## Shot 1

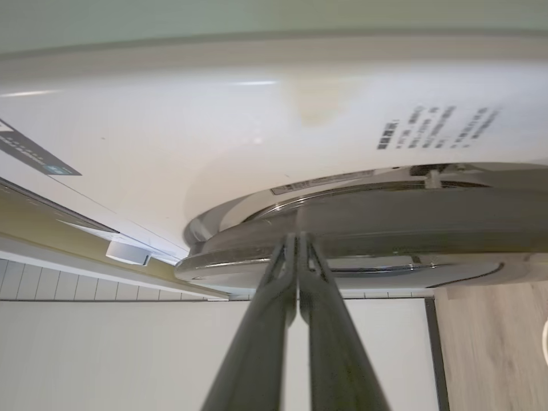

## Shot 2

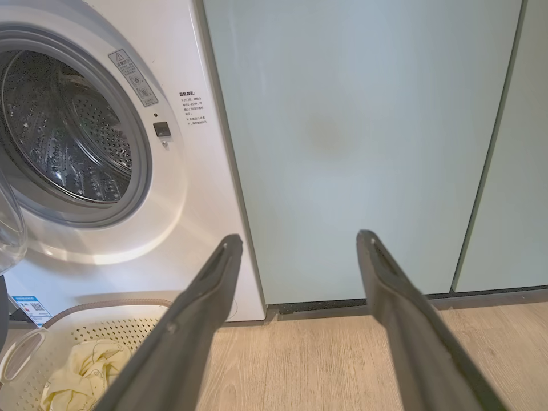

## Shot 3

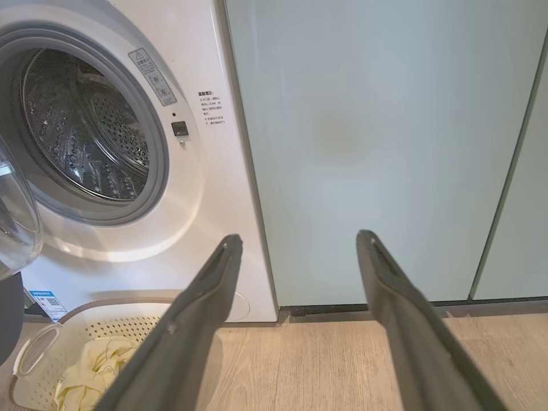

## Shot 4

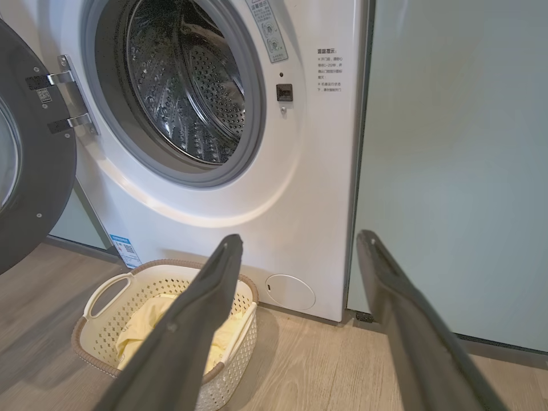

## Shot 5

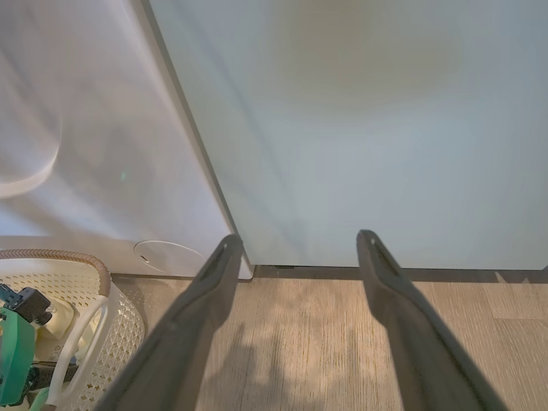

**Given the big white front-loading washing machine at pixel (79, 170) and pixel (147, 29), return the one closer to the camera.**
Pixel (147, 29)

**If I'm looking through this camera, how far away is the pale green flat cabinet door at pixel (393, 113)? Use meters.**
0.198 meters

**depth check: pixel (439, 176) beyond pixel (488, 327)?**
Nope

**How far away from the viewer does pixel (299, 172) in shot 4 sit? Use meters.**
0.407 meters

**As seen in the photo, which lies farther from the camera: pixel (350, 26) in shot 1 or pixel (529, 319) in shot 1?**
Pixel (529, 319) in shot 1

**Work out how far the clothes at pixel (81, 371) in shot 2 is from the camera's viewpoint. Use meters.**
0.560 meters

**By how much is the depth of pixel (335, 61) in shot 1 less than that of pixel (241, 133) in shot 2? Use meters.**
0.359 meters

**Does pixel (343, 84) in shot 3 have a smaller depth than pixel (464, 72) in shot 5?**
Nope

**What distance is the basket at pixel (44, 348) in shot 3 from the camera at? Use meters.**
0.545 meters

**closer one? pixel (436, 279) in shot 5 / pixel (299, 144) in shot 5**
Pixel (299, 144) in shot 5

